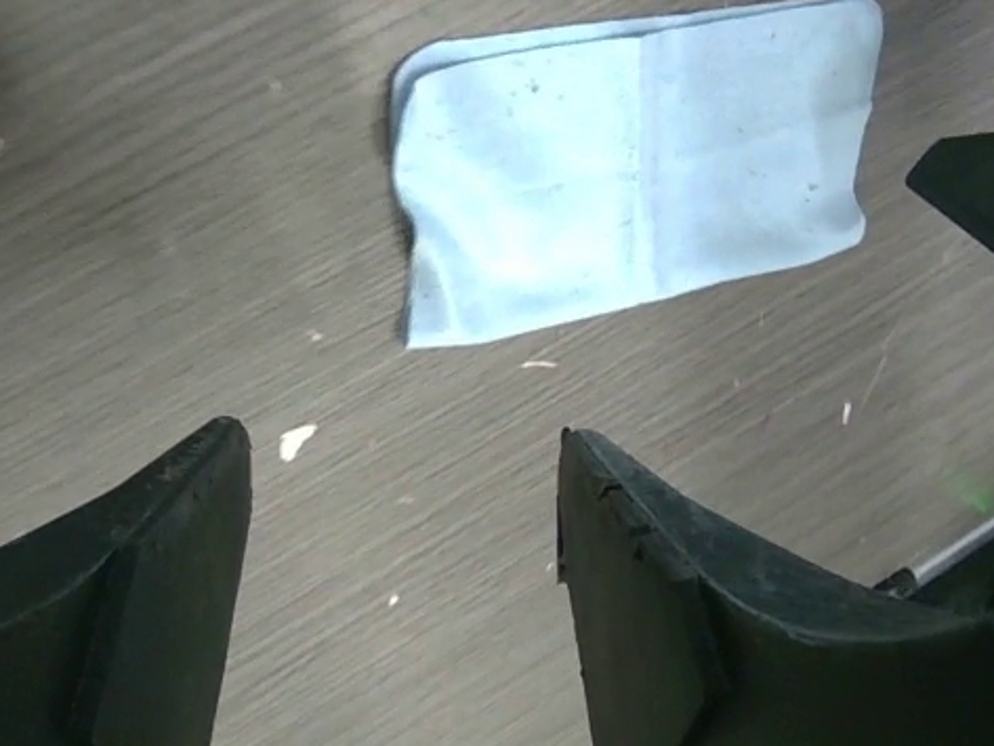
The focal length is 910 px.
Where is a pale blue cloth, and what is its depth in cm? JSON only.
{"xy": [629, 150], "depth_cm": 21.3}
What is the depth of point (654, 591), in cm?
8.7
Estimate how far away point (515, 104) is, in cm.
19.8
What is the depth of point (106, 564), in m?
0.086
